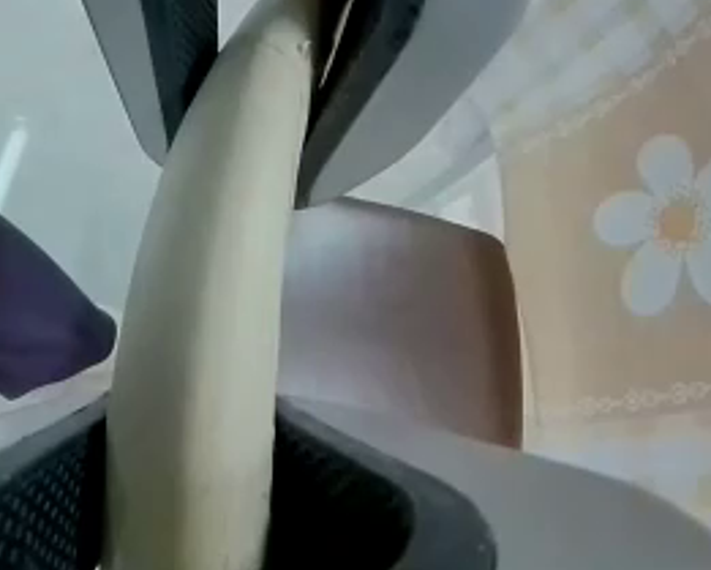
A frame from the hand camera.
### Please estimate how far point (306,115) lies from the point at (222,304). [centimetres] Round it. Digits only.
6

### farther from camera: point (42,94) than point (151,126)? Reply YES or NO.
YES.

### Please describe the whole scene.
A long, pale, smooth object runs between the grey and black jaws of a gripper. Behind it is a shiny pinkish-brown item with rounded corners, and a dark purple object shows at the left edge. On the right is a peach and white surface with a flower pattern.

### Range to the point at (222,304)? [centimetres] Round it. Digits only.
9

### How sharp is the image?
Rather soft and slightly blurry

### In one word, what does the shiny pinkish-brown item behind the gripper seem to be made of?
Metal

